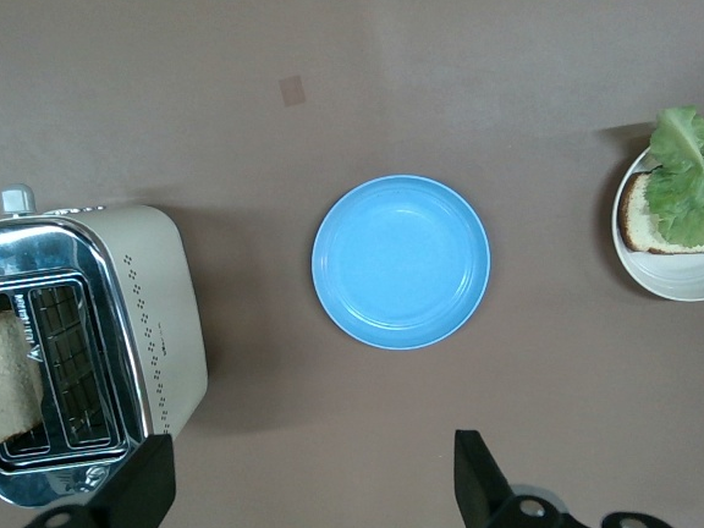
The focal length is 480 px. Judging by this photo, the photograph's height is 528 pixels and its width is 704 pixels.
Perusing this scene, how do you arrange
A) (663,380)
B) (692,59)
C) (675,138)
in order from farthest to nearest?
(663,380)
(692,59)
(675,138)

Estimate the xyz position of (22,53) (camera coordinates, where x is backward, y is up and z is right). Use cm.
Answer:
(-50.8, 23.0, -36.0)

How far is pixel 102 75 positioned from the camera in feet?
1.684

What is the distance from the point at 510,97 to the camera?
52.2 centimetres

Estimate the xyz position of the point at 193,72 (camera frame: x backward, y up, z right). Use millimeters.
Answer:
(-514, 210, -173)

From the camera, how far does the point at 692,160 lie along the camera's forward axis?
49.2cm

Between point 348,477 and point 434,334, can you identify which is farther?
point 348,477

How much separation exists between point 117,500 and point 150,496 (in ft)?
0.064

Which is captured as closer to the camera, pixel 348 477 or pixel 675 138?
pixel 675 138

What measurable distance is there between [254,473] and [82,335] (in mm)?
306

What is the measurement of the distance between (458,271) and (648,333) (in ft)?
0.815

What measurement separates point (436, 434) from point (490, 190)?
30.7 centimetres

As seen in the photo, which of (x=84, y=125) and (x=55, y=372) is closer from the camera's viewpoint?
(x=55, y=372)

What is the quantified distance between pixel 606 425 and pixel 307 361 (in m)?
0.384

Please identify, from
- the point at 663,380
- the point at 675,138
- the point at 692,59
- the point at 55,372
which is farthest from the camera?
the point at 663,380

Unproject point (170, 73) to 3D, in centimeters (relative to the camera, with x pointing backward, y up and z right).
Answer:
(-51.4, 20.9, -19.9)

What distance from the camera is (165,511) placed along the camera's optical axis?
13.9 centimetres

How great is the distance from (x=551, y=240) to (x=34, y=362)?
532 mm

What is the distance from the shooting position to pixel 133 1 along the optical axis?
19.70 inches

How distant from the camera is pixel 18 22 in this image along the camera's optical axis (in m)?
0.503

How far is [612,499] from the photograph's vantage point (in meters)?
0.612

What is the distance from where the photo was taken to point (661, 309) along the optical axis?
567 mm

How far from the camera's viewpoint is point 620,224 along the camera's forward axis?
1.754 feet
